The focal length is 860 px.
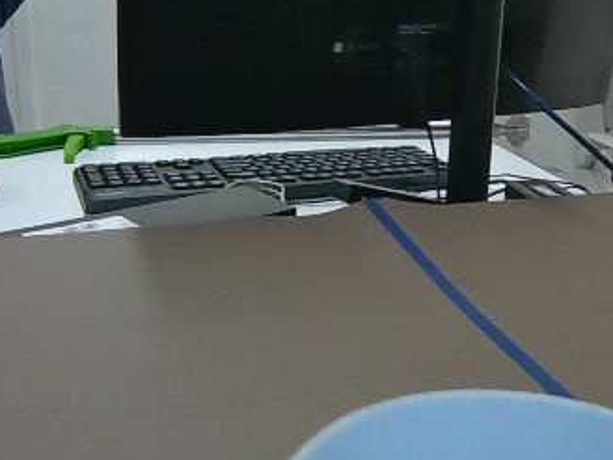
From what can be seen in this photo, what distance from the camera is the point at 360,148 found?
45.03 inches

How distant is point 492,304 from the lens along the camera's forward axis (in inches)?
19.08

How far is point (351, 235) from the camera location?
587 millimetres

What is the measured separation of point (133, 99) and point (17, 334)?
0.285 m

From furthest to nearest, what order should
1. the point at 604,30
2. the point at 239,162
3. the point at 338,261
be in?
1. the point at 239,162
2. the point at 604,30
3. the point at 338,261

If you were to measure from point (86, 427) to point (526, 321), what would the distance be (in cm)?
23.4

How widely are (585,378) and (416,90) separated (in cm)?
43.2

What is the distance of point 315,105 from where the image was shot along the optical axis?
2.459ft

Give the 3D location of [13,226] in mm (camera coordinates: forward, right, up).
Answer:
(882, -282, 3)

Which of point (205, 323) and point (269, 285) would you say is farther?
point (269, 285)

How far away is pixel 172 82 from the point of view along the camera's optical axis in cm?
69.4

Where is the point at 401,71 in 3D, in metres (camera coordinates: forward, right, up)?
(0.771, 0.086, 0.143)

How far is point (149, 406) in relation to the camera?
383 millimetres

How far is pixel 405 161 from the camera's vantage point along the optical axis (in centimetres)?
108.3

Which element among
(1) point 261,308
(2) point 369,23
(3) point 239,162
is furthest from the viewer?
(3) point 239,162

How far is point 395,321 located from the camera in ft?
1.521

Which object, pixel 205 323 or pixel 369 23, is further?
pixel 369 23

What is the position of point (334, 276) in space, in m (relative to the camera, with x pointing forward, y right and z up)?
(0.520, 0.017, -0.028)

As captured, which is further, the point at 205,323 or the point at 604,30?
the point at 604,30

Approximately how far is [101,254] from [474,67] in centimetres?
34.0

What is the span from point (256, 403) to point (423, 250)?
0.696 feet

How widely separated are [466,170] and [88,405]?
17.09 inches

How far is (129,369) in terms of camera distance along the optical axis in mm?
413
